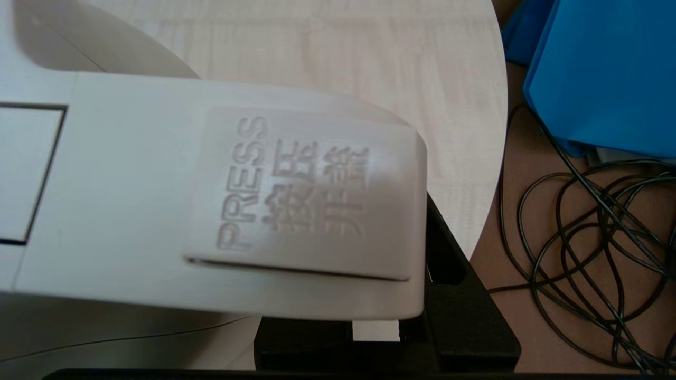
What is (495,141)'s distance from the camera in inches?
9.20

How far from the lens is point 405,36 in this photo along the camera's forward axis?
0.846 feet

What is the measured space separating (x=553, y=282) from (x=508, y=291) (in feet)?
0.210

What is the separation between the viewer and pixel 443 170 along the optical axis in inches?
9.04

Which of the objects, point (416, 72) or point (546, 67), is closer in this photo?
point (416, 72)

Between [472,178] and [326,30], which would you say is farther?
[326,30]

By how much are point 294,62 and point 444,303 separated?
0.738 feet

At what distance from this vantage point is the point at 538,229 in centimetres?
51.3

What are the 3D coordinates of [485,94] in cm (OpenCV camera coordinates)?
(10.5, -7.0, 24.3)

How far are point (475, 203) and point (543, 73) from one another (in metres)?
0.339

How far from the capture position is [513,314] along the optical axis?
49.0cm

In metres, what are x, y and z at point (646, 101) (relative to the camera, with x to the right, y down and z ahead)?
(0.434, -0.128, 0.476)

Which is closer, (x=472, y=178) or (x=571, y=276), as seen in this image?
(x=472, y=178)

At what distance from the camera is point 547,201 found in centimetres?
52.2

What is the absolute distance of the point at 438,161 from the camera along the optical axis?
231mm

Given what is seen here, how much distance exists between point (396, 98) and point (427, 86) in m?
0.025

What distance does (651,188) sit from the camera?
51.9 cm

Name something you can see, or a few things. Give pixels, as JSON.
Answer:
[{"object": "PRESS button", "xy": [306, 195]}]
